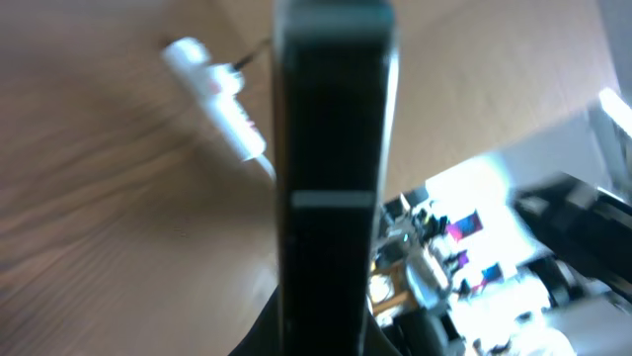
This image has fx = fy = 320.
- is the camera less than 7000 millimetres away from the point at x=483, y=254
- yes
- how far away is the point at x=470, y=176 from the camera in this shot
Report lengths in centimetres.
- 326.3 centimetres
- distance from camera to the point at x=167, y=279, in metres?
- 0.287 metres
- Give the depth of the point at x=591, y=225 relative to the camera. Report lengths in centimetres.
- 27.6 centimetres
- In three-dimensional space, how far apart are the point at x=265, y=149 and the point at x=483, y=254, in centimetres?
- 310.5 centimetres
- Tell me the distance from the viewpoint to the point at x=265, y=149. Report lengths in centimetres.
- 64.4 centimetres
